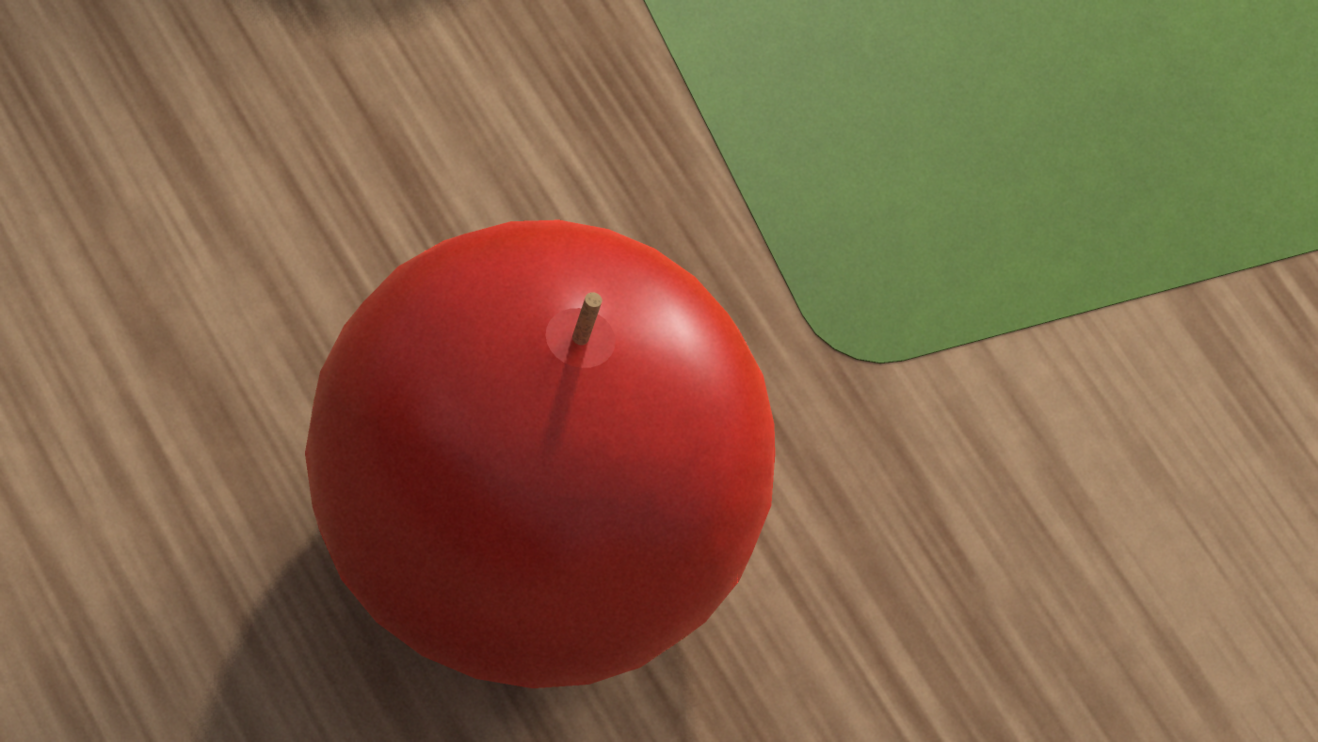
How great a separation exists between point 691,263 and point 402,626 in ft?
0.356

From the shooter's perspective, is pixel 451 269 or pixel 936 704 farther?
pixel 936 704

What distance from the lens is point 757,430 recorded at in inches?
19.15

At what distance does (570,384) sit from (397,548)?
0.115ft

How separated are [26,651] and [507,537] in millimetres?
86

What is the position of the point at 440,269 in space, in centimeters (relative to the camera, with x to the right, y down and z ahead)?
(-3.3, -1.5, 48.4)

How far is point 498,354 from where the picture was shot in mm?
470

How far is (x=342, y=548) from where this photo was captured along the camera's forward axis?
48.5 cm

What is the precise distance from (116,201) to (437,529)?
11.2cm

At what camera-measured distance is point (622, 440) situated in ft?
1.537

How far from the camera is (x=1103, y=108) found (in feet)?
1.981

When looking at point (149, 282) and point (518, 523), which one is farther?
point (149, 282)

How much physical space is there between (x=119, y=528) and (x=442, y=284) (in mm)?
75

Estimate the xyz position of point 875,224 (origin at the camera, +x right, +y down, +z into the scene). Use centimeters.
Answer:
(3.8, -2.6, 57.9)

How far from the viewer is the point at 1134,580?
550mm

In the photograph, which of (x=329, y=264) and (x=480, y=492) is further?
(x=329, y=264)

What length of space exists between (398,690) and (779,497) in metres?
0.075

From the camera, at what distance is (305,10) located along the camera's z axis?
0.579 meters

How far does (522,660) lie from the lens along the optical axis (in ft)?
1.579

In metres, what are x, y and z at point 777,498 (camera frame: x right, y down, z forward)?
(0.020, 0.021, 0.544)

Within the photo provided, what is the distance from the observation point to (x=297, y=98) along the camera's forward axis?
56.8 centimetres
